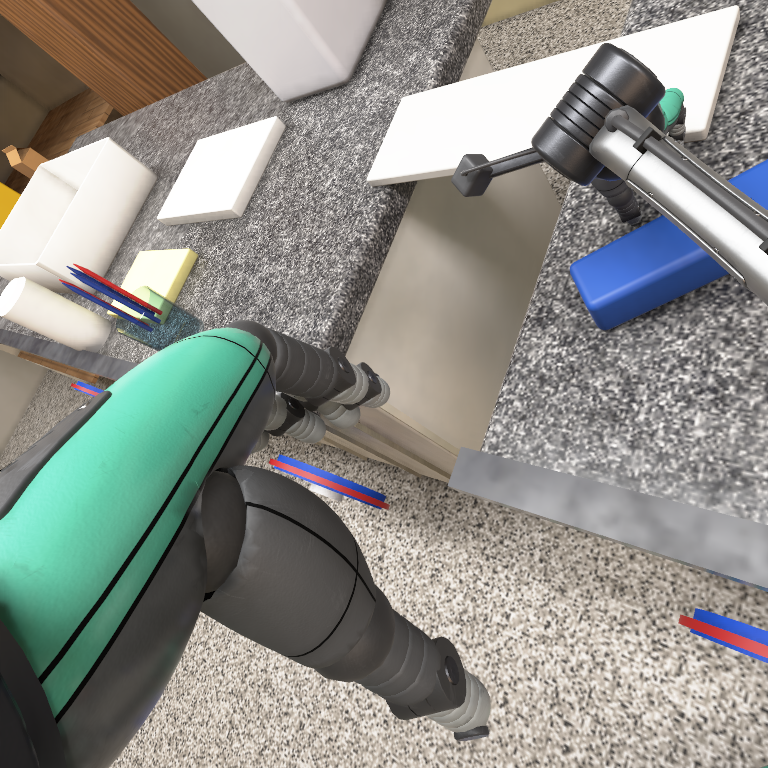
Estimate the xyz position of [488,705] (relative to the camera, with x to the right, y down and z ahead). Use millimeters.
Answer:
(30, 92, 151)

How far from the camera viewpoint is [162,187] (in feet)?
4.357

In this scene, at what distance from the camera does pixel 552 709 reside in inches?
51.83

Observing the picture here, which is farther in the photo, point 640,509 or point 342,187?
point 342,187

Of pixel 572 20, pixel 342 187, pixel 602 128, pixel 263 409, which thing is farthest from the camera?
pixel 572 20

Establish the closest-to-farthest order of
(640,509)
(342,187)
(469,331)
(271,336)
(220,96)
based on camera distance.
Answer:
(271,336) → (640,509) → (342,187) → (469,331) → (220,96)

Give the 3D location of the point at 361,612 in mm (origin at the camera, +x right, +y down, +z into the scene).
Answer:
(-5, 48, 111)

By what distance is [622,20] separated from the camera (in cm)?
212.1

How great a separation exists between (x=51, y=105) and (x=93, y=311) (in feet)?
9.115

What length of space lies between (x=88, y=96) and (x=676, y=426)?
332.7cm

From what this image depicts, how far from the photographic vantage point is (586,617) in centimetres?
135.4

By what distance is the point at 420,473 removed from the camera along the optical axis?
177.7 centimetres

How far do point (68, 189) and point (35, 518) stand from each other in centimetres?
195.7

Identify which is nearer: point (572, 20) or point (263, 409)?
point (263, 409)

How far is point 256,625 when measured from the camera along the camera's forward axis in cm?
9.8

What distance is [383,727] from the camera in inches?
60.57

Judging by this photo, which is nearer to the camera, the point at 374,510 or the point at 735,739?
the point at 735,739

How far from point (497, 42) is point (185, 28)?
2179 mm

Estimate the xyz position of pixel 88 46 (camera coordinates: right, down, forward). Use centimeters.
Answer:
(-92.6, -105.8, 165.4)

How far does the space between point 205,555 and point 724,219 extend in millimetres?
276

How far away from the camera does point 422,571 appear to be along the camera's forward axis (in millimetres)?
1664

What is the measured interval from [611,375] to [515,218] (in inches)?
30.40

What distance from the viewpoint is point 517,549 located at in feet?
4.995
